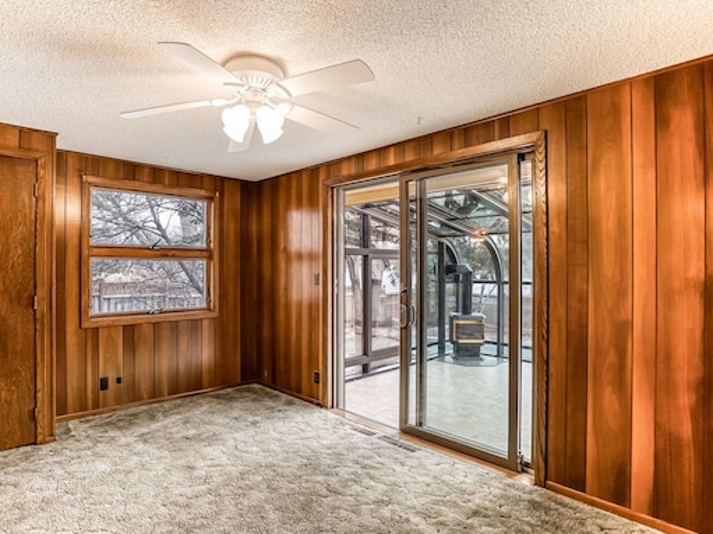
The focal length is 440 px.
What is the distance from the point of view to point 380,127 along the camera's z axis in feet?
11.0

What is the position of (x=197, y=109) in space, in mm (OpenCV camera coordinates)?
(-1064, -1049, 2884)

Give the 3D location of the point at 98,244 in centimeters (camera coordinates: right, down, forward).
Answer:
(-249, -21, 409)

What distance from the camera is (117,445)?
3308mm

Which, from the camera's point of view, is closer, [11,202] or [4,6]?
[4,6]

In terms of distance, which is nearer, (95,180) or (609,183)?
(609,183)

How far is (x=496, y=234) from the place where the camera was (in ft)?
11.2

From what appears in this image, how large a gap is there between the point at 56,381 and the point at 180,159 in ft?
7.67

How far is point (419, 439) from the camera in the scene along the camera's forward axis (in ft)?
12.0

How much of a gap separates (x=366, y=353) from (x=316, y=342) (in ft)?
5.62

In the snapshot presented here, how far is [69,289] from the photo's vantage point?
3870 millimetres

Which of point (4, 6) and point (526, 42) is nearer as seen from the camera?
point (4, 6)

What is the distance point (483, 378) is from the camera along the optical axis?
3.72 m

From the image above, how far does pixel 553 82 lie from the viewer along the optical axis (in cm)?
262

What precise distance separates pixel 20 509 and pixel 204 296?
2.77m

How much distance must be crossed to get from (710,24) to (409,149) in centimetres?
199

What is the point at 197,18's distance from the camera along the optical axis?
185cm

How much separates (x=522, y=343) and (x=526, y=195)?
1.03m

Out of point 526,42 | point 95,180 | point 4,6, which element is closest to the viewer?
point 4,6

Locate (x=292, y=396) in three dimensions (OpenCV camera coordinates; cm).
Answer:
(-71, 141, 474)

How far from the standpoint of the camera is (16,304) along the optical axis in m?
3.18

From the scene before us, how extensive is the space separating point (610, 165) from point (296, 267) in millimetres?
3036

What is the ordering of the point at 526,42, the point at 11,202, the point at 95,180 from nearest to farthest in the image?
the point at 526,42 → the point at 11,202 → the point at 95,180
